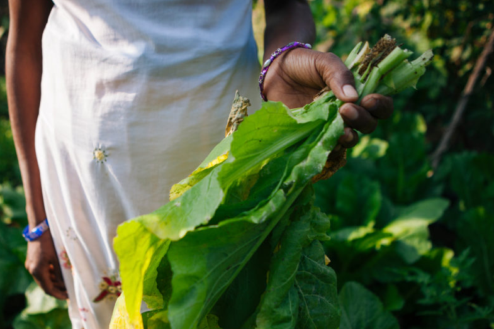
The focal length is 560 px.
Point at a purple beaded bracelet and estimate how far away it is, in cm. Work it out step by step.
Position in the image: (273, 58)
Endpoints: (259, 94), (296, 41)
Span in the image = √((296 − 259)² + (94 − 41)²) = 65 px
Physical span ≈ 7.2 cm
Distance from the camera = focal length × physical span / span in the image = 560 × 7.2 / 65 = 62.0 cm
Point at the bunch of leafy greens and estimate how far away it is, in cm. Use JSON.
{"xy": [244, 237], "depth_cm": 51.1}
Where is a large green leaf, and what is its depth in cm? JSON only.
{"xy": [300, 291], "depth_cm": 54.6}
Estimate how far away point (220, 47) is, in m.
0.672
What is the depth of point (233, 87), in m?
0.702
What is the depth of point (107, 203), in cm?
72.4
